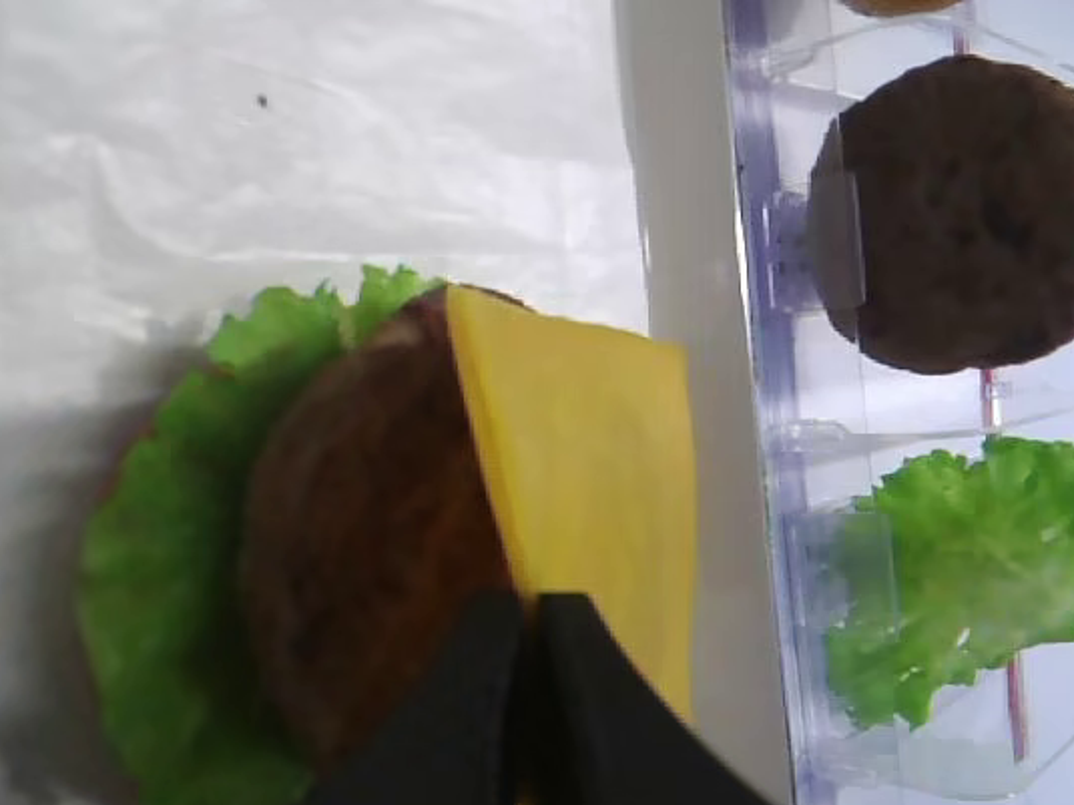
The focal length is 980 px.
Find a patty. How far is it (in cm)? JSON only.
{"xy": [986, 169], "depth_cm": 27.3}
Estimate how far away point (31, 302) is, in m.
0.159
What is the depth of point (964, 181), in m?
0.277
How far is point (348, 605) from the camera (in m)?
0.149
